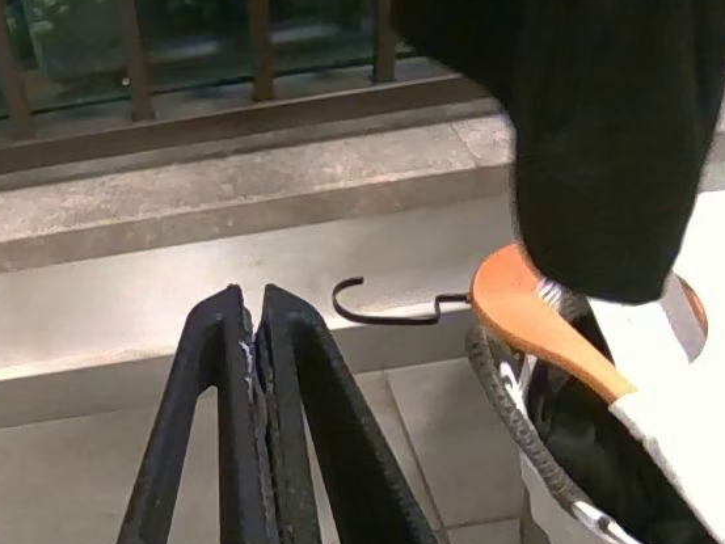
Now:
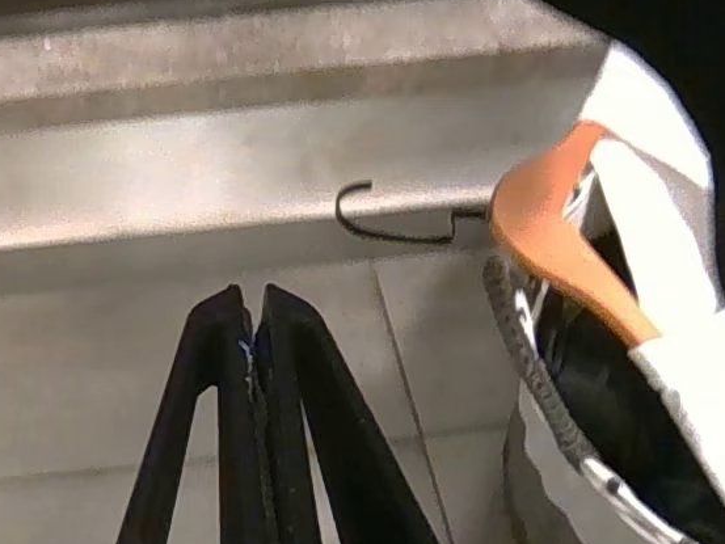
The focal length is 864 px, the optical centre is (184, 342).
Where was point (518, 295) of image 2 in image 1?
[503, 365]
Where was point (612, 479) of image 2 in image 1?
[602, 517]
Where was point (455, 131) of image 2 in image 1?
[446, 244]
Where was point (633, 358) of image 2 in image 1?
[614, 412]
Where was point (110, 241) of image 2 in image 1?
[136, 364]
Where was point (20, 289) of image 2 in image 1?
[53, 413]
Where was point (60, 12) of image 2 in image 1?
[83, 162]
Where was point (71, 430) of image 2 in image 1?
[105, 541]
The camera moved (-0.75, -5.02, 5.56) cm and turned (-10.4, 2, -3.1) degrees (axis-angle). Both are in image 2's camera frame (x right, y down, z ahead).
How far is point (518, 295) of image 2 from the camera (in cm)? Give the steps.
In image 1: (503, 365)
Lens distortion: small
Corrected for the turn = (503, 365) rotated by (10.4, -2, 3.1) degrees = (475, 224)
Disparity in y = 224 − 295 = -71 px
Pixels from centre = 224 − 342 = -118 px
Depth = (focal length × move down − pixels from centre × move ahead) ÷ disparity = (864 × (-5.02) − (-118) × 5.56) ÷ (-71) = (-4337.28 − (-656.08)) ÷ (-71) = -3681.2 ÷ (-71) = 51.8 cm
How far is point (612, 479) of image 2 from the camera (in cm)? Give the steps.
In image 1: (602, 517)
Lens distortion: small
Corrected for the turn = (602, 517) rotated by (10.4, -2, 3.1) degrees = (551, 377)
Disparity in y = 377 − 479 = -102 px
Pixels from centre = 377 − 342 = 35 px
Depth = (focal length × move down − pixels from centre × move ahead) ÷ disparity = (864 × (-5.02) − 35 × 5.56) ÷ (-102) = (-4337.28 − 194.6) ÷ (-102) = -4531.88 ÷ (-102) = 44.4 cm
